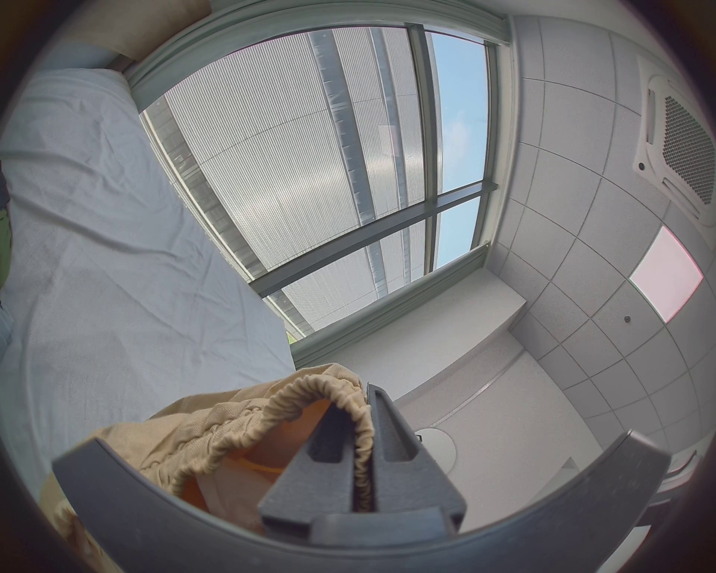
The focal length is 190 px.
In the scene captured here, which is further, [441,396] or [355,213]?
[441,396]

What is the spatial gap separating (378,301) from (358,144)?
1402 mm

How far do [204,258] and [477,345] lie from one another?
2.452 m

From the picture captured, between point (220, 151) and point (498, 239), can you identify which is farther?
point (498, 239)

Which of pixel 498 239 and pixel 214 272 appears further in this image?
pixel 498 239

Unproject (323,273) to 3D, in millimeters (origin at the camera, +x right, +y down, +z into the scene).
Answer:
(-273, -107, 1519)

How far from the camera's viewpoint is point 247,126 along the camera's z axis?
2.409 feet

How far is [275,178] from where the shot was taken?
3.290 feet

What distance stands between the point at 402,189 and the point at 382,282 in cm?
88.8

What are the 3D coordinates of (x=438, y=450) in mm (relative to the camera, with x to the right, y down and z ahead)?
(932, 1886, 1693)

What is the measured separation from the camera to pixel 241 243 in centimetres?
114.8

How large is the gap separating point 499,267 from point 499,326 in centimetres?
79.6

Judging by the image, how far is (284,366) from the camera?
1.118m

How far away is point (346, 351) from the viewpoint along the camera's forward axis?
6.831 ft

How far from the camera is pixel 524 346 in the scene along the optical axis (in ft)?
7.077

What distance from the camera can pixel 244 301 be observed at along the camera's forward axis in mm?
1019

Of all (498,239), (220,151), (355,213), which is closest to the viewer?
(220,151)

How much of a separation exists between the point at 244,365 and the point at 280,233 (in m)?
0.884

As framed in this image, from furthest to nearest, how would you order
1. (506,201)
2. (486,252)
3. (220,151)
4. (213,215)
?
(486,252) → (506,201) → (213,215) → (220,151)

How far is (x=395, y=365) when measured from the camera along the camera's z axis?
1891mm

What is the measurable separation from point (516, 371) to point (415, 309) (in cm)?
174.1

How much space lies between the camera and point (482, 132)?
4.356 feet

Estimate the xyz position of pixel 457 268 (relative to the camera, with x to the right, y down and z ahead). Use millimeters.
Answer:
(1206, -222, 2172)
